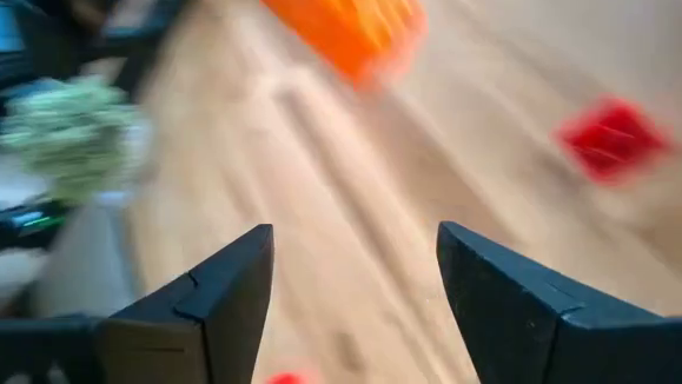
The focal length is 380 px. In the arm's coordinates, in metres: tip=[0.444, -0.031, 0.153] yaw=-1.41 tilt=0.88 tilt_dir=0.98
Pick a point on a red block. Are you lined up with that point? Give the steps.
Red block: at (613, 140)
Where the gripper would land if it went straight down: (518, 243)
Gap right in the image ≈ 0.054 m
Gap up in the image ≈ 0.049 m
Image right, in the arm's axes = (cos(yaw), sin(yaw)) = (cos(-1.41), sin(-1.41)) = (0.160, -0.987)
Image up, in the arm's axes = (-sin(yaw), cos(yaw)) = (0.987, 0.160)
Move = gap right × image right + gap up × image up = 0.054 × (0.160, -0.987) + 0.049 × (0.987, 0.160) = (0.057, -0.045) m
New position = tip + move = (0.444, -0.031) + (0.057, -0.045) = (0.501, -0.076) m
Length of the move = √(0.057² + (-0.045)²) = 0.073 m
Lined up (within 0.02 m)? 0.073 ≥ 0.02, so no
